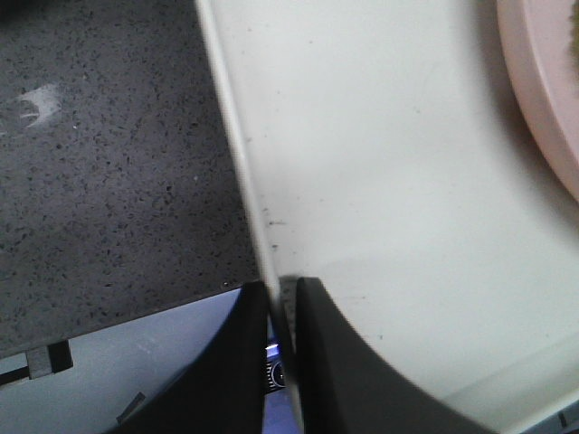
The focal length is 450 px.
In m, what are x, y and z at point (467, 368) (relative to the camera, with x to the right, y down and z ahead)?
(0.063, 0.057, 0.148)

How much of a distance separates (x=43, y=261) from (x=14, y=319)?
3.0 centimetres

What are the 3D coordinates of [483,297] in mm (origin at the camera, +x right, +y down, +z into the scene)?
(70, 34, 151)

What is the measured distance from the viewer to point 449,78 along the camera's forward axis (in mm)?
152

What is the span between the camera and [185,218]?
24.4cm

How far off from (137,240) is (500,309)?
0.173 metres

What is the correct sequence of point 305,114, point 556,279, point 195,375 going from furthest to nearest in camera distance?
point 556,279, point 305,114, point 195,375

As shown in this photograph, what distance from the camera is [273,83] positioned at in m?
0.135

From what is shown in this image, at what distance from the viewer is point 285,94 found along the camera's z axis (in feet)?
0.447

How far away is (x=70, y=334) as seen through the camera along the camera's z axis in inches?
8.75

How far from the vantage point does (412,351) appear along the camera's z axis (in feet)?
0.469

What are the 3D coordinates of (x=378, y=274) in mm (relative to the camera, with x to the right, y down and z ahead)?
(32, 25, 141)

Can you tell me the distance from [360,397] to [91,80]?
0.770ft

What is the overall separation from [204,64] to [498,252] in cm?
19.2

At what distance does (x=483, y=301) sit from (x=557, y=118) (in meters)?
0.064

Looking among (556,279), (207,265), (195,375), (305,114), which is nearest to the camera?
(195,375)

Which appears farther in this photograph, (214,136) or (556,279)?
(214,136)

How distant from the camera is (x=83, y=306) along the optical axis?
0.735 feet

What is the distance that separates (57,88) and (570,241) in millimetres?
250

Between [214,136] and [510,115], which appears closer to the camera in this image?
[510,115]

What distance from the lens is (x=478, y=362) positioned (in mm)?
149

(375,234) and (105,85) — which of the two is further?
(105,85)

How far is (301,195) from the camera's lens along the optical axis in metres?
0.136
